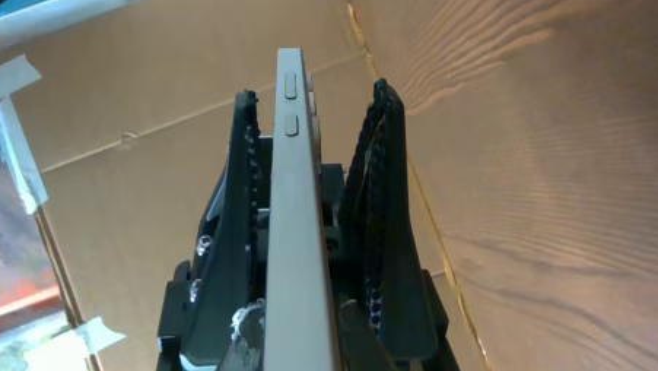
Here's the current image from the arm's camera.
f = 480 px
Could you check which is nearer to the camera, the surface at (540, 301) or the surface at (267, 365)?
=> The surface at (267, 365).
Estimate how far from the lens the surface at (428, 25) is.
=> Its depth is about 0.523 metres.
I'm wondering how far the surface at (267, 365) is from the surface at (649, 62).
=> ~0.286 metres
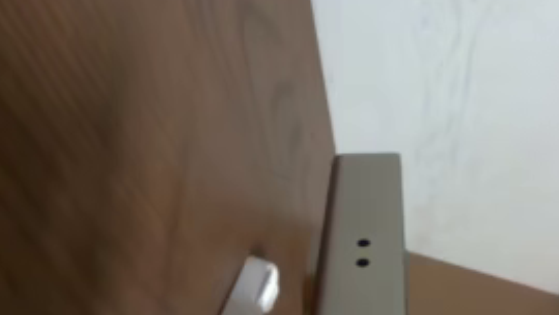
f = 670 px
Could you check which is nearer to the camera, the surface at (510, 303) or the surface at (152, 162)?
=> The surface at (152, 162).
Estimate how far from the lens the surface at (292, 3) is.
=> Its depth is about 0.593 metres.
I'm wondering how far the surface at (510, 303) is from the surface at (292, 3).
=> ~0.651 metres
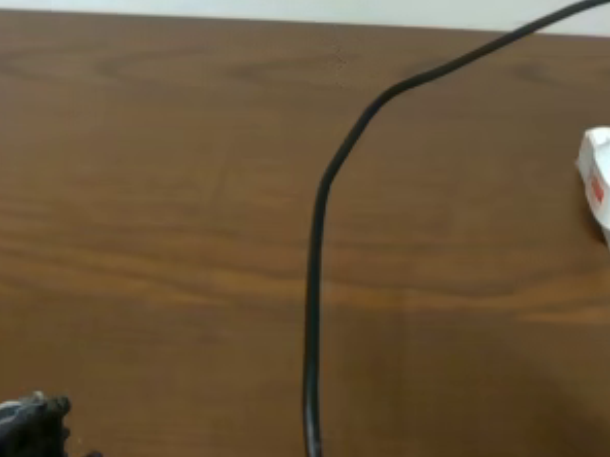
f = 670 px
Could you check which is nearer to the camera, the surface at (510, 369) or the surface at (221, 114)?
=> The surface at (510, 369).
Estimate how far from the lens the surface at (334, 453) is.
=> Its depth is about 0.263 metres.
I'm wondering how far the surface at (334, 453) is from the surface at (23, 350).
=> ~0.149 metres
